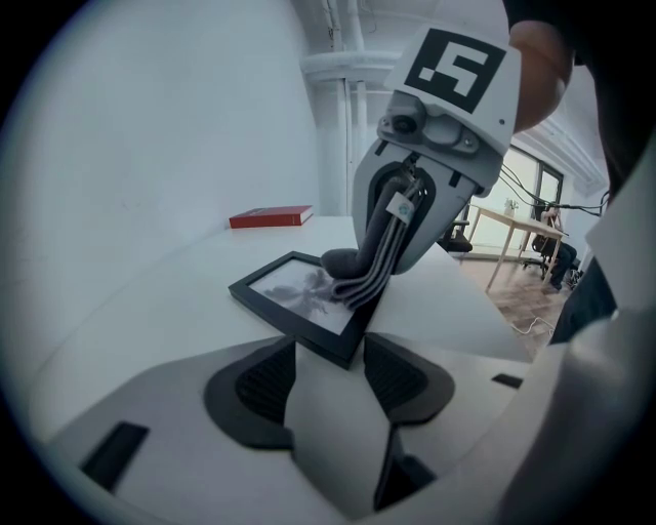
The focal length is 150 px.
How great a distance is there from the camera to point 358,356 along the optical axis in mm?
103

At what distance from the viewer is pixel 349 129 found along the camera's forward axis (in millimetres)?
1259

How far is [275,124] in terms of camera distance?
660 millimetres

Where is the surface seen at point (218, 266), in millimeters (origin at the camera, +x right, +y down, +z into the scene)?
(-191, 10, 233)

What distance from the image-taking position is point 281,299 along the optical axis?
15.3cm

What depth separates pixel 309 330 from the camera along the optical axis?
114 millimetres

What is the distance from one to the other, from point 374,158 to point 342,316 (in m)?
0.147

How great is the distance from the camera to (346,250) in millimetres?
141

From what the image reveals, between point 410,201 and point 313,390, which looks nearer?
point 313,390

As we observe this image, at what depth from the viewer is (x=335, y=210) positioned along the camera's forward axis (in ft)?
6.086

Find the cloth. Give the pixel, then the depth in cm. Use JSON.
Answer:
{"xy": [342, 269], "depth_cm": 13.6}

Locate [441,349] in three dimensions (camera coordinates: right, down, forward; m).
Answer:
(0.090, 0.072, 0.098)

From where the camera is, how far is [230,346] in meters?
0.109

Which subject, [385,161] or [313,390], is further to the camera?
[385,161]

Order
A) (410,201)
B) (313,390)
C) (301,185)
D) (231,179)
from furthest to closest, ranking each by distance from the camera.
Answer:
(301,185)
(231,179)
(410,201)
(313,390)

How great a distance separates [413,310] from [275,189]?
84.7 cm

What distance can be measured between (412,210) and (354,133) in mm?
1740

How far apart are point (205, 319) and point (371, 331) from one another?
166 millimetres
